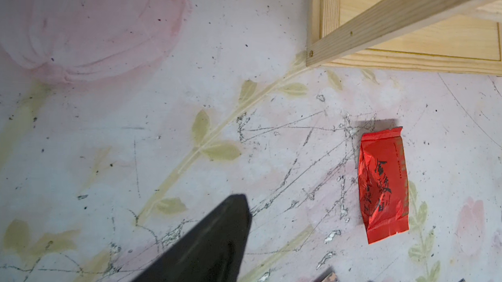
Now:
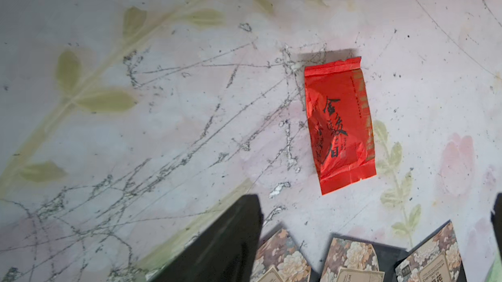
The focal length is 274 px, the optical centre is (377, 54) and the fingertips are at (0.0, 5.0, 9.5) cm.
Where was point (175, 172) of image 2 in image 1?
[259, 214]
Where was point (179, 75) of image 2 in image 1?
[272, 134]
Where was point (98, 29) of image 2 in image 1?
[224, 95]
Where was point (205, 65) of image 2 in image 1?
[290, 127]
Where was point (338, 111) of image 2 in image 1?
[385, 172]
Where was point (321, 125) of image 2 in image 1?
[371, 182]
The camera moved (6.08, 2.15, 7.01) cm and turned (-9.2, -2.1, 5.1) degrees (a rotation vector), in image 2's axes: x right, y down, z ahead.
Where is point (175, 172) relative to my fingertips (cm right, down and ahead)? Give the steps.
Match in image 1: (259, 214)
Lens distortion: small
Corrected for the turn = (259, 214) rotated by (9.2, 2.1, -5.1) degrees = (291, 166)
Disparity in x = 291 - 175 = 116 px
Pixels from centre = 291 - 377 = -86 px
Depth = (focal length * move right - pixels from centre * move ahead) / disparity = (274 * 6.08 - (-86) * 7.01) / 116 = (1665.92 - (-602.86)) / 116 = 2268.78 / 116 = 19.6 cm
Right of the camera ≈ -14.5 cm
Down from the camera ≈ 7.9 cm
From the fingertips = (right, down, depth) - fingertips = (-14.5, 7.9, 19.6) - (0.0, 5.0, 9.5) = (-14.5, 2.9, 10.1) cm
Between the fingers? no
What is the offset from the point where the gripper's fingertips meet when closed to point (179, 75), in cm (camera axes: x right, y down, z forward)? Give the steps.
Match in image 1: (272, 134)
Lens distortion: small
Corrected for the turn = (272, 134) rotated by (9.2, 2.1, -5.1) degrees = (292, 95)
Disparity in x = 292 - 179 = 113 px
Pixels from centre = 292 - 377 = -85 px
Depth = (focal length * move right - pixels from centre * move ahead) / disparity = (274 * 6.08 - (-85) * 7.01) / 113 = (1665.92 - (-595.85)) / 113 = 2261.77 / 113 = 20.0 cm
Right of the camera = (x - centre x) * depth / focal length = (179 - 377) * 20.0 / 274 = -14.5 cm
Down from the camera = (y - centre y) * depth / focal length = (75 - 54) * 20.0 / 274 = 1.5 cm
From the fingertips = (right, down, depth) - fingertips = (-14.5, 1.5, 20.0) - (0.0, 5.0, 9.5) = (-14.5, -3.5, 10.5) cm
Between the fingers? no
